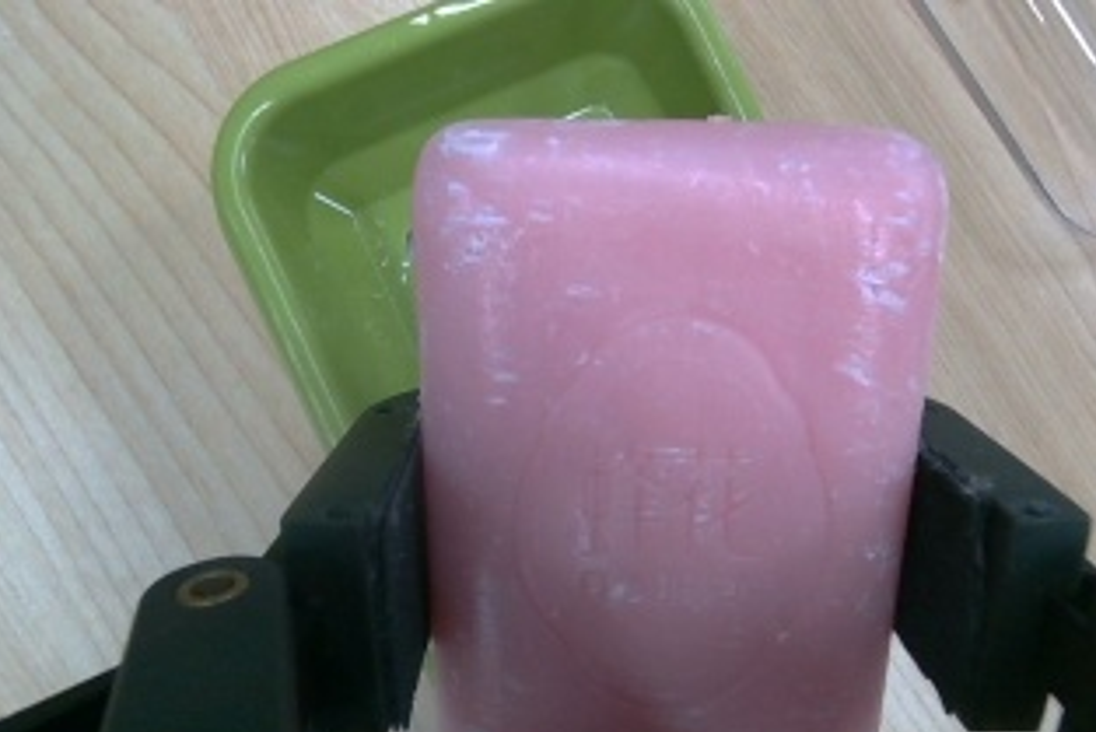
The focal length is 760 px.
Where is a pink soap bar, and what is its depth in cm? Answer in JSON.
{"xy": [677, 457], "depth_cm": 7.3}
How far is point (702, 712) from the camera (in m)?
0.080
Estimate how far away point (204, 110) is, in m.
0.165
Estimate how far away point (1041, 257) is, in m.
0.176
